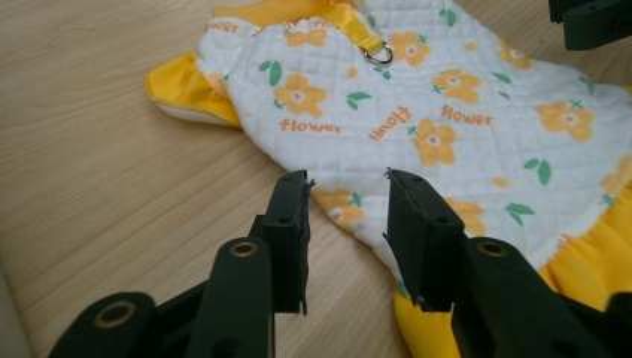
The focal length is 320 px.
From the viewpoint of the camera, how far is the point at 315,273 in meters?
0.146

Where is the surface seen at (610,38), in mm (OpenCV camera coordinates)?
(158, -76, 173)

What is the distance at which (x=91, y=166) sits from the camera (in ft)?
0.558

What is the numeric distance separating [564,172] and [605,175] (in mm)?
21

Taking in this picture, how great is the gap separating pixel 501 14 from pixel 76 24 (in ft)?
1.061

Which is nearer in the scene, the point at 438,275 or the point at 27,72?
the point at 438,275

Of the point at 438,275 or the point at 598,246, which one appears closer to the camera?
the point at 438,275

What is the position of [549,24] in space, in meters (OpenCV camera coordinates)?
(0.185, -0.123, 0.254)

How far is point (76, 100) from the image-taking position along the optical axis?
19.3cm

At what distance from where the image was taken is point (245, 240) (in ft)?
0.240

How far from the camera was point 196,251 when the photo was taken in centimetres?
14.9

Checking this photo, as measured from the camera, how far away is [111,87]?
20.0 cm

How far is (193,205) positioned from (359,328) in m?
0.097

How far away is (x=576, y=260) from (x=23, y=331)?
0.235 m

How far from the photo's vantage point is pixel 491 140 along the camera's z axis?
17.5cm

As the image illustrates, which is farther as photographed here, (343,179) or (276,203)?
(343,179)

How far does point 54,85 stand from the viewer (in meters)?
0.199

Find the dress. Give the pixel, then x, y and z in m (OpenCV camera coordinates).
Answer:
[461, 112], at (0.082, -0.038, 0.183)
